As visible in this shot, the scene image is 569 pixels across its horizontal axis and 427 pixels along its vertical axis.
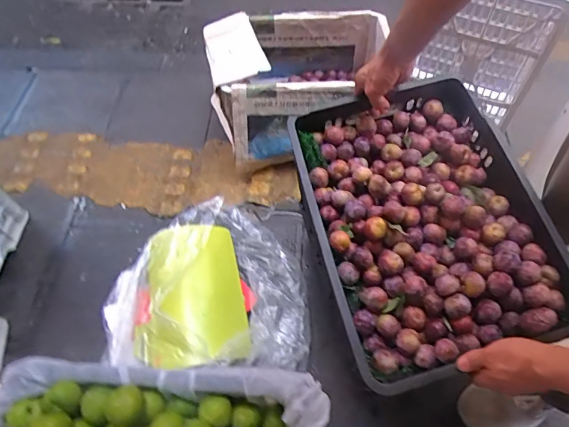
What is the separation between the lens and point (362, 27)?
1.21 m

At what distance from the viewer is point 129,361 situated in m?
0.95

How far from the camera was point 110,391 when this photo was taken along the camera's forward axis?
1.519ft

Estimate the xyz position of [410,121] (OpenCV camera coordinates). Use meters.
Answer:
(0.243, -0.178, 0.774)

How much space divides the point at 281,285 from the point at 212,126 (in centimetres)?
59.2

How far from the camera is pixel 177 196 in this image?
3.821 feet

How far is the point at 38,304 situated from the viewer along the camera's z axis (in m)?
1.04

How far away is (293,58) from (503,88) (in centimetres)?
63.6

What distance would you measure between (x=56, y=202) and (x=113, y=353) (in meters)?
0.52

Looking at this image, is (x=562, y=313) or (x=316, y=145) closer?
(x=562, y=313)

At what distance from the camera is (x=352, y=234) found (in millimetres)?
675

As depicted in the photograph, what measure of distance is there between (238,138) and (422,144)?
0.51m

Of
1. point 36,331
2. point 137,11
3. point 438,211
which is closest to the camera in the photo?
point 438,211

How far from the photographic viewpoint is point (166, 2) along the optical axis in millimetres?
1920

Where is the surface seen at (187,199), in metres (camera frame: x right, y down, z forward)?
(-0.268, -0.039, 1.170)

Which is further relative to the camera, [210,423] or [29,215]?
[29,215]

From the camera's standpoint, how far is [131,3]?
6.298 feet

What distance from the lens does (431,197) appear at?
0.66 m

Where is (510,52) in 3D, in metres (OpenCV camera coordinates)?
(0.551, -0.394, 0.961)

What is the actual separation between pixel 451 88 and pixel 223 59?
0.60 m

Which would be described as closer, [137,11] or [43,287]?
[43,287]

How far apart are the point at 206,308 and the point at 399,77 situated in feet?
2.03

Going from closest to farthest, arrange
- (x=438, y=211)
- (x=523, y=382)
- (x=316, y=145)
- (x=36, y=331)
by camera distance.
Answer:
(x=523, y=382) < (x=438, y=211) < (x=316, y=145) < (x=36, y=331)
